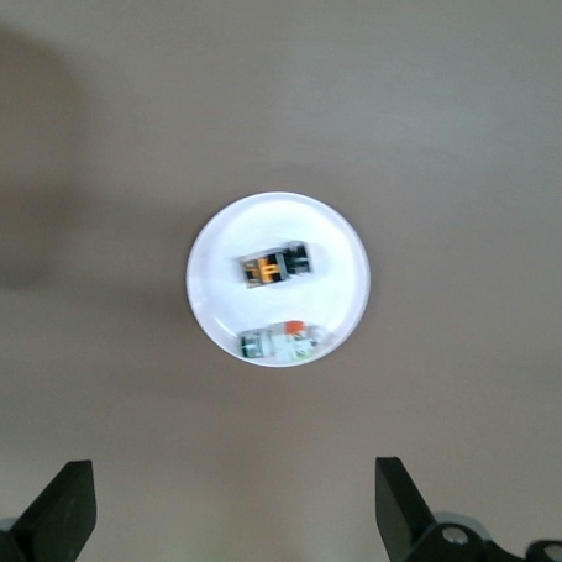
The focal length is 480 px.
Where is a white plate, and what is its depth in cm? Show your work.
Position in the image: (327, 298)
Opposite edges: (187, 279), (369, 279)
Size in pixels = 369 - 187 = 182 px
Physical size ~ 18.7 cm
Distance from the camera = focal length * physical size / size in pixels = 480 * 18.7 / 182 = 49.3 cm
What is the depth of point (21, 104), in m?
0.470
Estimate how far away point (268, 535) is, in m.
0.590
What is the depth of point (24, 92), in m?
0.467
